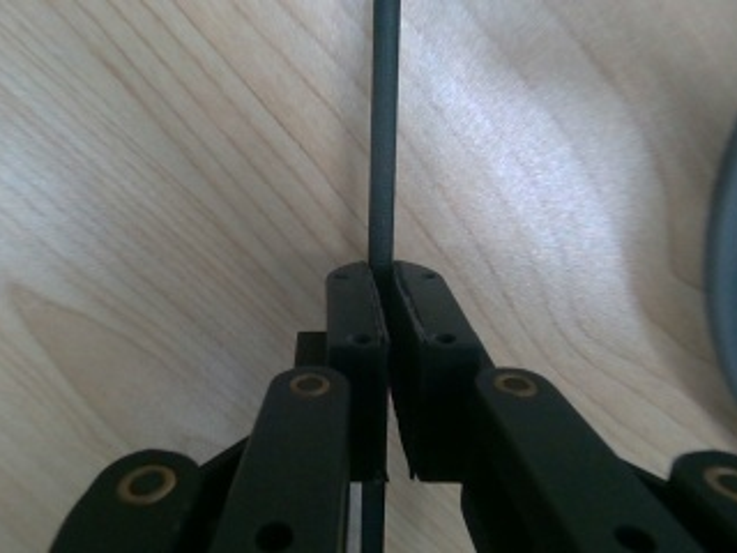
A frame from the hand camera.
estimated 3D distance, the point at (120, 319) to the point at (321, 180)	2 in
the point at (127, 213) observed depth	4 in
measured depth of the point at (581, 173)	5 in
the point at (590, 231) depth estimate	5 in
range to the point at (650, 326)	5 in
camera-to-point at (408, 485) distance	5 in
depth reading for the point at (321, 180)	4 in
